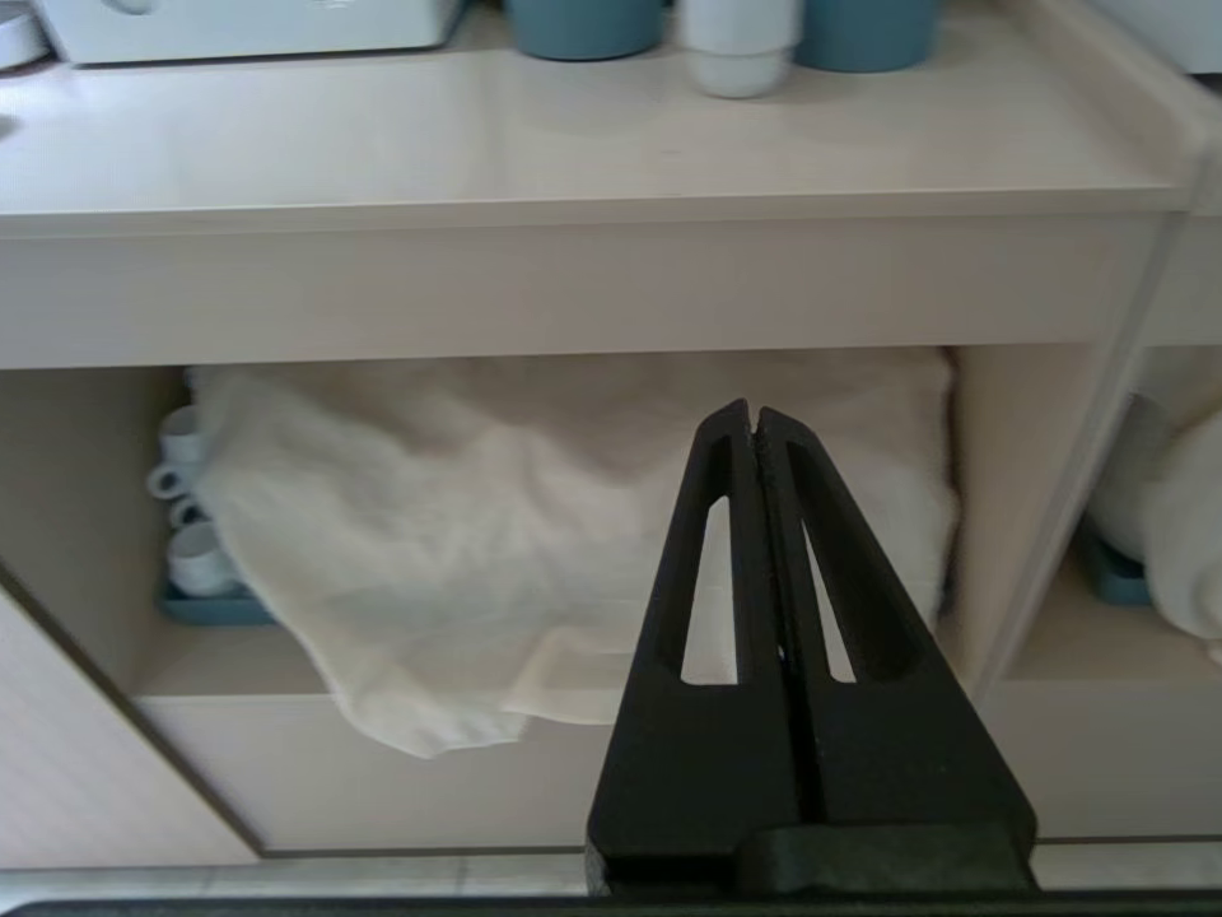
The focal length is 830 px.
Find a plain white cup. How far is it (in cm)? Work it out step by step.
Location: (203, 571)
Endpoints: (181, 530), (213, 595)
Size in pixels = sqrt((213 - 181)^2 + (595 - 530)^2) = 72 px
Physical size: about 7.2 cm
Depth = focal length * physical size / size in pixels = 830 * 7.2 / 72 = 83.0 cm
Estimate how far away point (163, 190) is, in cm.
45.6
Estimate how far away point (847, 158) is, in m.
0.466
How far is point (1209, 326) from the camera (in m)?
0.504
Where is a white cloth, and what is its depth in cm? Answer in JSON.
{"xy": [434, 492], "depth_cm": 74.8}
